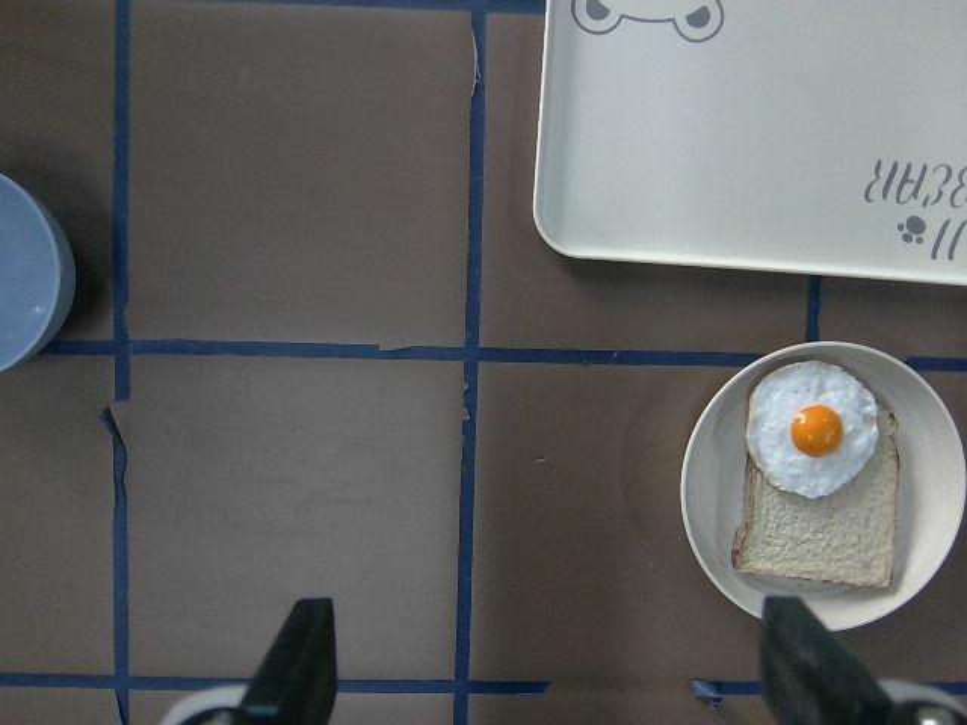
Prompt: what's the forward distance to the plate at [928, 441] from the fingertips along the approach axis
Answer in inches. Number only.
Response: 12.6

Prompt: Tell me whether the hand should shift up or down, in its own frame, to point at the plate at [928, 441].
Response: down

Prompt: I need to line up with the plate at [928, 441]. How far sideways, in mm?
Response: right 287

